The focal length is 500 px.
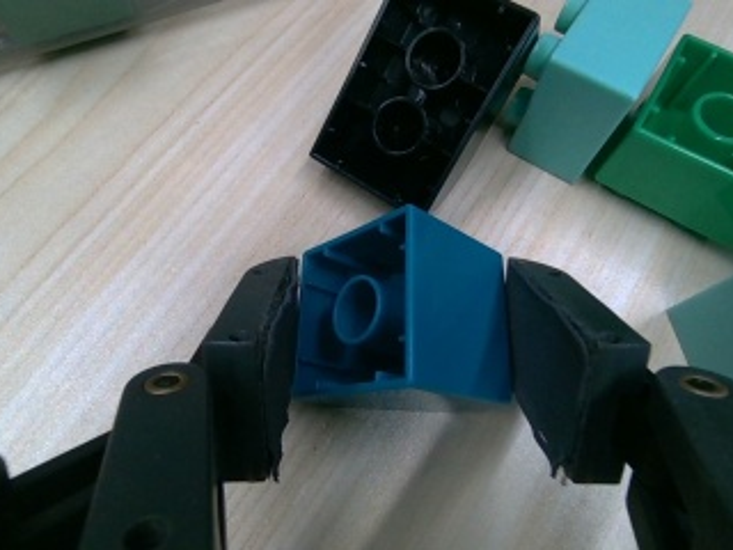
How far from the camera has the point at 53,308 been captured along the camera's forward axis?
113 millimetres

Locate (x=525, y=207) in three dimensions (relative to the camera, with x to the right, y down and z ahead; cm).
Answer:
(3.9, -1.7, 12.4)

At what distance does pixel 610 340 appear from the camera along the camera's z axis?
0.068 meters

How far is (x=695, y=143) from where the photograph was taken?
4.24 inches

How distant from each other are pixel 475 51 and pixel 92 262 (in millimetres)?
100

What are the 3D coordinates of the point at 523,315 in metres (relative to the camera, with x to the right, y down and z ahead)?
(0.027, 0.007, 0.086)

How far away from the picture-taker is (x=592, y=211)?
0.405 ft

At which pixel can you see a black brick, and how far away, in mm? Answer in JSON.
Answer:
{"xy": [424, 92], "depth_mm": 111}

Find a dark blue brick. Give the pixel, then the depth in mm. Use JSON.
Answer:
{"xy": [424, 303], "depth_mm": 75}

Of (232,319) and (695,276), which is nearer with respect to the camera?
(232,319)

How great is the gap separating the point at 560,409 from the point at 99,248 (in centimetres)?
10.6

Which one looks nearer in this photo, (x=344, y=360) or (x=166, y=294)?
(x=344, y=360)

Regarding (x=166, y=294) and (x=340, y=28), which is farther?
(x=340, y=28)

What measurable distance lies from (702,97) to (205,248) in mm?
117

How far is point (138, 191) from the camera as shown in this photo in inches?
4.89

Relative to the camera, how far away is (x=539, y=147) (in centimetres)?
12.2

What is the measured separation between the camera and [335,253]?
0.090 metres

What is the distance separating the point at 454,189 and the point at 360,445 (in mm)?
66

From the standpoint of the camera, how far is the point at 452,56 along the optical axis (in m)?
0.108
